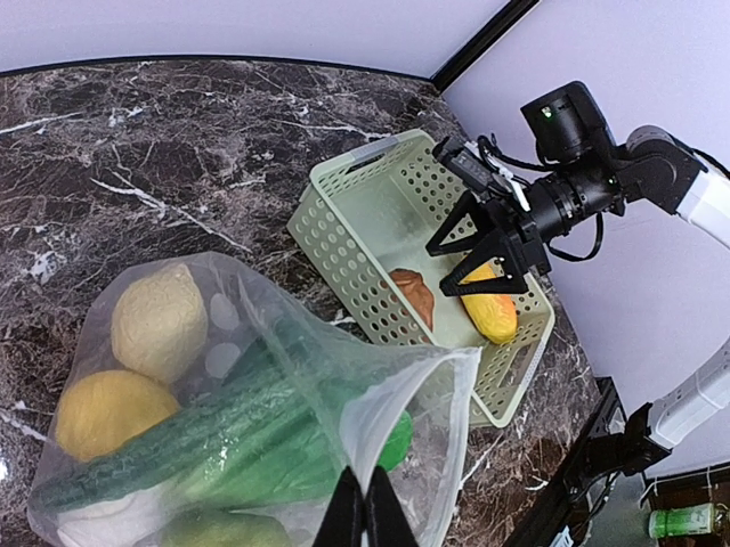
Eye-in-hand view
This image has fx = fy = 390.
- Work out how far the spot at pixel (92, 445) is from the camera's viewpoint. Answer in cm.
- Roughly 17.5 cm from the viewpoint.
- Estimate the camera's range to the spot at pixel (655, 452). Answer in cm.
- Somewhere near 39.4 cm.
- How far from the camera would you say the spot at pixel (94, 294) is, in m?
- About 0.265 m from the camera.
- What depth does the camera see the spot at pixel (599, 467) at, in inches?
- The depth is 18.5 in.
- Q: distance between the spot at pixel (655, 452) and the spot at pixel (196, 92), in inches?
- It comes to 29.9 in.
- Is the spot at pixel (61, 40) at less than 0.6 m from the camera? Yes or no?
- yes
